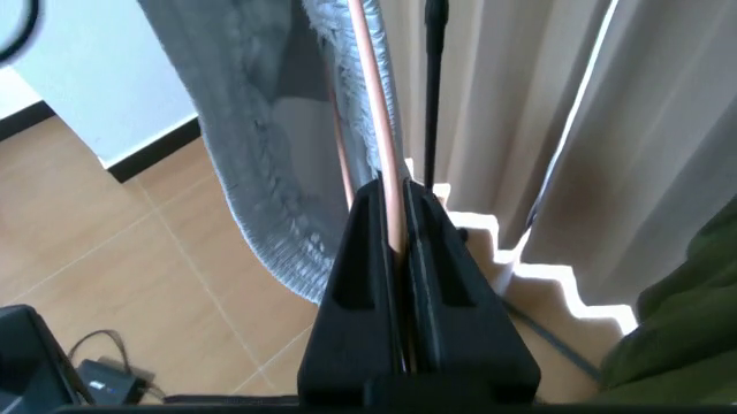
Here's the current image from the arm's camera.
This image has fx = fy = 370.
What's the extra depth of the spot at pixel (579, 382) beyond the spot at pixel (623, 154) in m? Just the number. 0.190
Which one's nearer, the spot at pixel (264, 311) or the spot at pixel (53, 378)? spot at pixel (53, 378)
Kindly provide the distance between the spot at pixel (579, 382) and the spot at pixel (623, 154). [m] Just the number. 0.570
Is the distance from the camera to the spot at pixel (69, 54) greater than the distance to the spot at pixel (153, 119)? no
